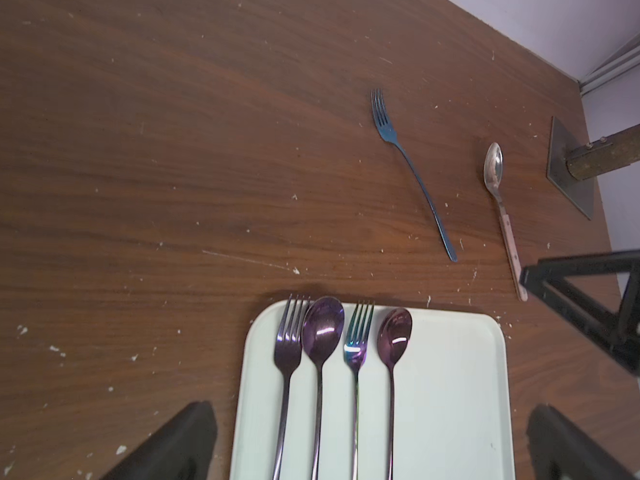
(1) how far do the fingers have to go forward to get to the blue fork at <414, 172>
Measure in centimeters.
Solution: About 35 cm.
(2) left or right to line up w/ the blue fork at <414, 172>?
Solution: Right.
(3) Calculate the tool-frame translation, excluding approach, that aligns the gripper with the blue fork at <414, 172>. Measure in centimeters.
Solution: Right by 6 cm, down by 6 cm.
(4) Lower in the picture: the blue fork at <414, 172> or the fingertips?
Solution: The fingertips.
